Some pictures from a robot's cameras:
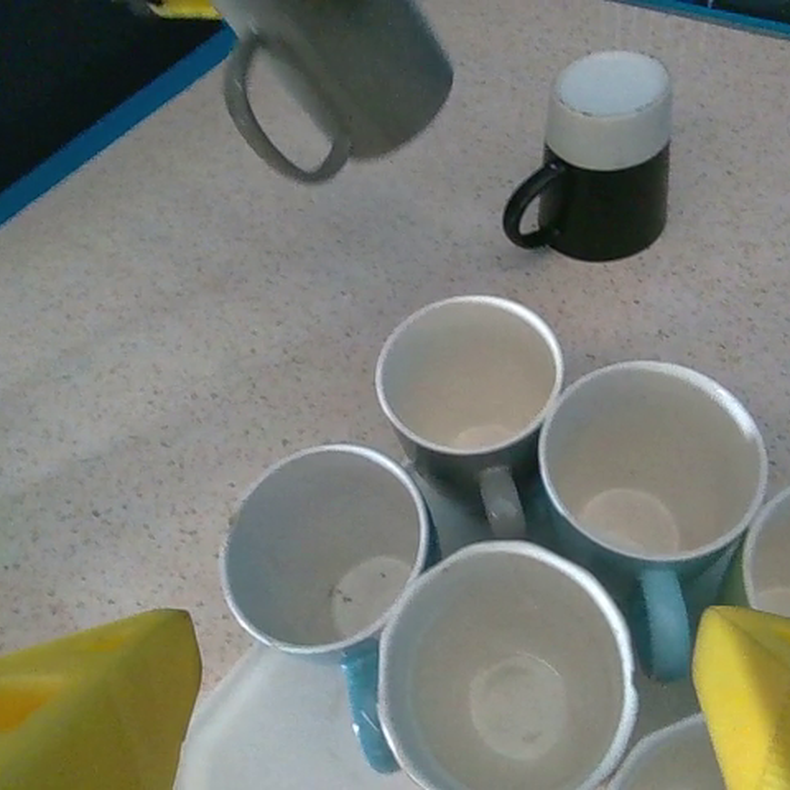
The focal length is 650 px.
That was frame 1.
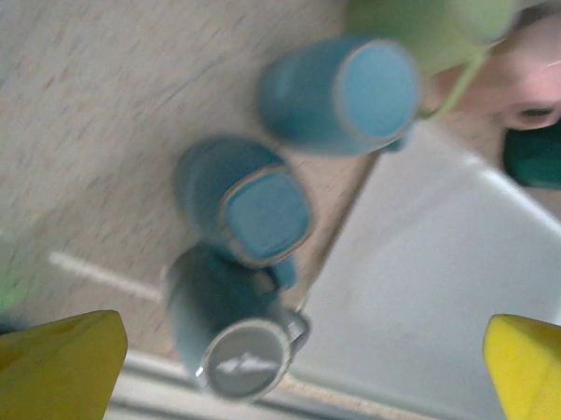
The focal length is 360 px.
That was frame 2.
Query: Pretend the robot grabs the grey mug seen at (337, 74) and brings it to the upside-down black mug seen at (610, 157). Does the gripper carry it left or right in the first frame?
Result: right
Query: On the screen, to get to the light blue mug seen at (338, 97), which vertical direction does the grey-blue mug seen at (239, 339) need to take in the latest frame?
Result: up
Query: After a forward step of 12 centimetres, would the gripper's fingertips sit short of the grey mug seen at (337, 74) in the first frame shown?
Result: yes
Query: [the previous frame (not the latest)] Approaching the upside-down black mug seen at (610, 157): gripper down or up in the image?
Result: up
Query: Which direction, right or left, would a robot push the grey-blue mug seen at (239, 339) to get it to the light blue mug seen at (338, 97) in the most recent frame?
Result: right
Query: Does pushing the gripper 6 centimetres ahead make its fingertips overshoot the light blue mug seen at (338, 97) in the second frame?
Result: no
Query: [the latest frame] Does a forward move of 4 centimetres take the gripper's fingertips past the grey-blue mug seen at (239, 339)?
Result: no
